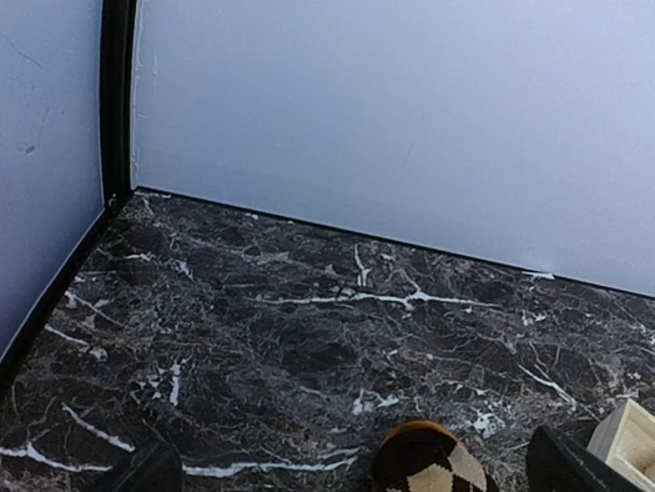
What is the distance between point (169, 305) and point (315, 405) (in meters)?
0.16

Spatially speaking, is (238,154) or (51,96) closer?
(51,96)

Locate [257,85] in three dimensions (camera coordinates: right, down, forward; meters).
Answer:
(-0.078, -0.177, 0.448)

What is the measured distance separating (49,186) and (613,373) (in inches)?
26.25

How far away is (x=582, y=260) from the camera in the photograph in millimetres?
571

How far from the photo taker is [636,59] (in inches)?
15.44

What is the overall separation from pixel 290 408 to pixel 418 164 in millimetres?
317

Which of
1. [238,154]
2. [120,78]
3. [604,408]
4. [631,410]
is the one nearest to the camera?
[631,410]

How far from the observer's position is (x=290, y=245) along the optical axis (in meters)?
0.48

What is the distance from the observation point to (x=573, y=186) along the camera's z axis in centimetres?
50.1

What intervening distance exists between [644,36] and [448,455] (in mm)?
509

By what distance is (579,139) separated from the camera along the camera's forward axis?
462 mm

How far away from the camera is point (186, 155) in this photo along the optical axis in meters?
0.50

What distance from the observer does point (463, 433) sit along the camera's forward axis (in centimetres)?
33.3

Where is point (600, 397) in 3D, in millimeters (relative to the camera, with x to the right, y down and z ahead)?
(302, 171, 389)

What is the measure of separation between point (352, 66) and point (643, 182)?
17.26 inches

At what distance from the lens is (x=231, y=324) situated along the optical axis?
37.7 centimetres

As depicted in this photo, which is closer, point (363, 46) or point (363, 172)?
point (363, 46)

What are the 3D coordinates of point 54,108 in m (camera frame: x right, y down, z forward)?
(-0.272, -0.134, 0.350)

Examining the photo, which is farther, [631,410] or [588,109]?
[588,109]

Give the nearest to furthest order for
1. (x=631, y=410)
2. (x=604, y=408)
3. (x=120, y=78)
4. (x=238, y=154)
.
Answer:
(x=631, y=410)
(x=604, y=408)
(x=120, y=78)
(x=238, y=154)

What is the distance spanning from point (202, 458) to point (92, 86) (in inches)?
15.74

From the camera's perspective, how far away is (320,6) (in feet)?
1.30
